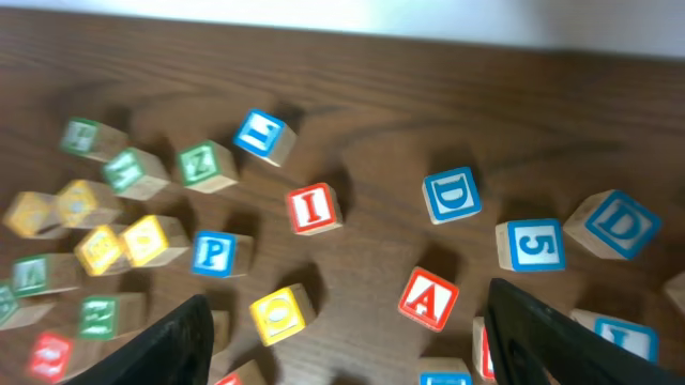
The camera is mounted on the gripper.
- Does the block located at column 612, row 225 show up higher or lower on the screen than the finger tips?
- higher
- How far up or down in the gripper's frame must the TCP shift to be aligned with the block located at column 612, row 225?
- down: 0.031 meters
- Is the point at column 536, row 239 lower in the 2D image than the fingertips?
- no
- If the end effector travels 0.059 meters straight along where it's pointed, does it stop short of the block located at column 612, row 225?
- yes
